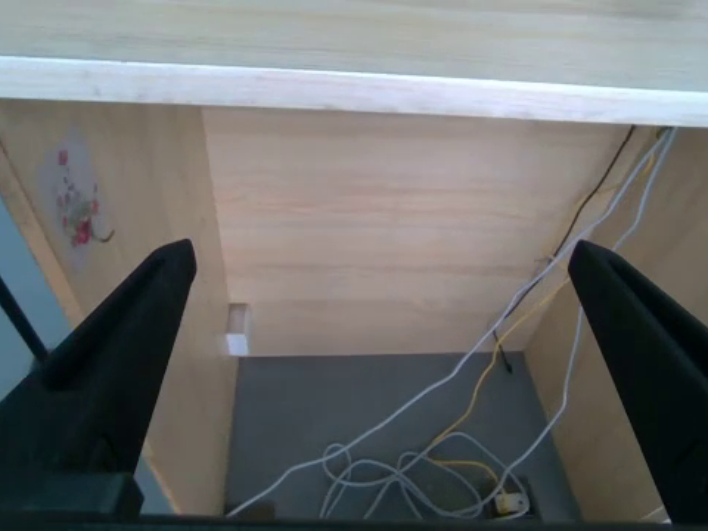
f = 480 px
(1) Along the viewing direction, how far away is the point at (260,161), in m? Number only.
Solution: 0.756
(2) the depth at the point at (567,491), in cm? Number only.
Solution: 101.8
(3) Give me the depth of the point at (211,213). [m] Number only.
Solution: 0.767
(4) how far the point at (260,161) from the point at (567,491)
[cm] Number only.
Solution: 90.2
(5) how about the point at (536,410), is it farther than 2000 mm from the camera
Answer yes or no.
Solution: No
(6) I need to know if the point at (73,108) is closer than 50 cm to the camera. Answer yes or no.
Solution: Yes
